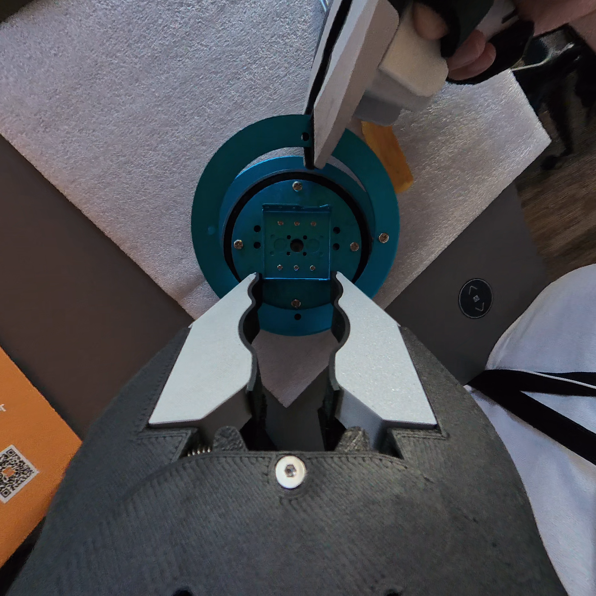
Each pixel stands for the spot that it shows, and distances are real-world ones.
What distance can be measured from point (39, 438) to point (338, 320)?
0.578 feet

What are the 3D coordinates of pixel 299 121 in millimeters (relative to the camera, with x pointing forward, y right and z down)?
(131, 1, -92)

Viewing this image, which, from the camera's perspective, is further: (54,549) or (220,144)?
(220,144)

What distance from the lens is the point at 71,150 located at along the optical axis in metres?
0.150

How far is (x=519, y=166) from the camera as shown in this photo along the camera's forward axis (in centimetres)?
20.9

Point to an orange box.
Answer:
[29,435]

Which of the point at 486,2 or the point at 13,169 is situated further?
the point at 13,169

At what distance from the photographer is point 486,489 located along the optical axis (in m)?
0.051

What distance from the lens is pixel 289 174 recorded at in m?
0.146

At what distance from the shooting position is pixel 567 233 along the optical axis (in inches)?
43.76

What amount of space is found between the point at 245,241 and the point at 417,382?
0.382ft

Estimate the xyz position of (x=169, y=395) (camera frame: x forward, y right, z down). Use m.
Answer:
(0.069, -0.036, 0.027)

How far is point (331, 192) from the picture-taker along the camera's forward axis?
0.480 ft

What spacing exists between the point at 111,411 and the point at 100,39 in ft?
0.698

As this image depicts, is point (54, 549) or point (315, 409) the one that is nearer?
point (54, 549)

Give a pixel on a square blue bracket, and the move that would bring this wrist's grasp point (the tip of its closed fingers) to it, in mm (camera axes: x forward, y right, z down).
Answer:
[296,245], offset (-3, 0, -17)

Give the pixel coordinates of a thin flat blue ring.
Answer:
(225, 180)

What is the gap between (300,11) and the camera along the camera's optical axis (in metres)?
0.168

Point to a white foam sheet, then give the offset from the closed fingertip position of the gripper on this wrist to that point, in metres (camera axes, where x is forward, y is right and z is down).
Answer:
(129, 97), offset (0.001, -0.103, -0.109)

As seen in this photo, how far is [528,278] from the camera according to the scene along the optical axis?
0.734 ft

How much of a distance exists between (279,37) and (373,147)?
96 mm

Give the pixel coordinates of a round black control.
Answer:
[475, 298]
